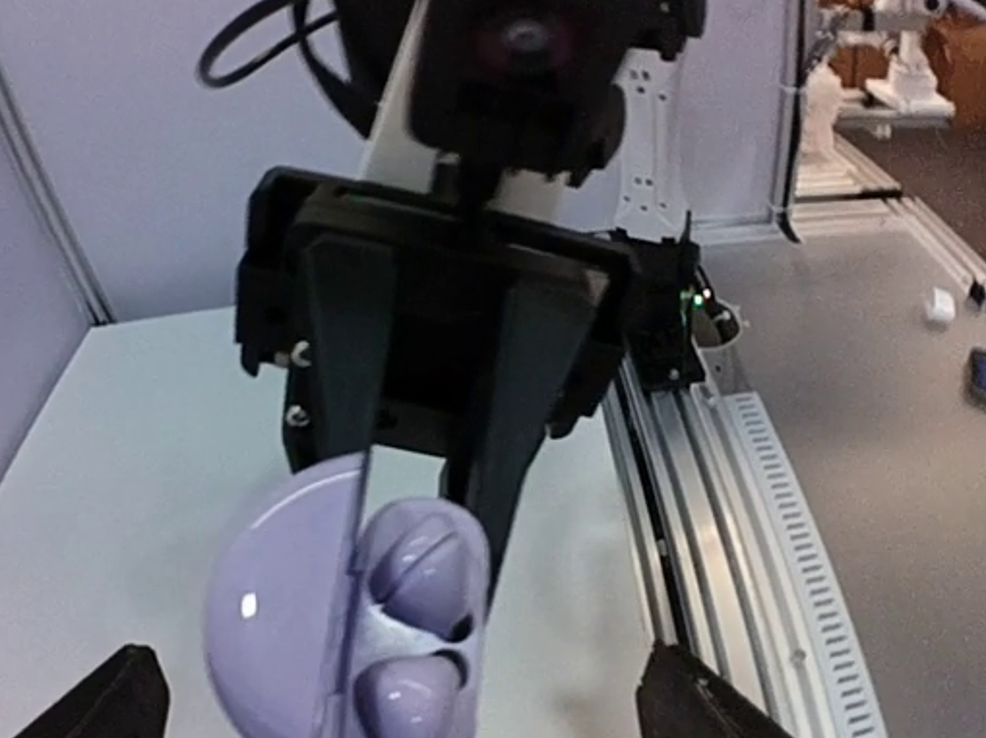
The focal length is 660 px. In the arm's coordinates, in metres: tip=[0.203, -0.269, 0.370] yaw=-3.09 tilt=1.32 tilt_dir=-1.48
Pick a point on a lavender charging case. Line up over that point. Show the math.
Lavender charging case: pixel (341, 640)
Spot straight below the gripper: (401, 691)
Gap right in the image ~ -0.006 m
Gap up in the image ~ 0.001 m
Image right, in the arm's axes = (cos(yaw), sin(yaw)) = (cos(-3.09), sin(-3.09)) = (-0.999, -0.052)
Image up, in the arm's axes = (-sin(yaw), cos(yaw)) = (0.052, -0.999)
Move = gap right * image right + gap up * image up = -0.006 * (-0.999, -0.052) + 0.001 * (0.052, -0.999) = (0.006, -0.001) m
Goal = tip + move = (0.203, -0.269) + (0.006, -0.001) = (0.209, -0.270) m
Length of the move = sqrt(0.006**2 + (-0.001)**2) = 0.006 m
Already lined up (within 0.02 m)? 0.006 < 0.02, so yes
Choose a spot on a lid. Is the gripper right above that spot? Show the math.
Lid: pixel (277, 595)
Spot straight below the gripper: (401, 691)
Gap right in the image ~ -0.012 m
Gap up in the image ~ 0.003 m
Image right, in the arm's axes = (cos(yaw), sin(yaw)) = (cos(-3.09), sin(-3.09)) = (-0.999, -0.052)
Image up, in the arm's axes = (-sin(yaw), cos(yaw)) = (0.052, -0.999)
Move = gap right * image right + gap up * image up = -0.012 * (-0.999, -0.052) + 0.003 * (0.052, -0.999) = (0.012, -0.002) m
Goal = tip + move = (0.203, -0.269) + (0.012, -0.002) = (0.215, -0.271) m
Length of the move = sqrt(0.012**2 + (-0.002)**2) = 0.012 m
Lined up (within 0.02 m)? 0.012 < 0.02, so yes
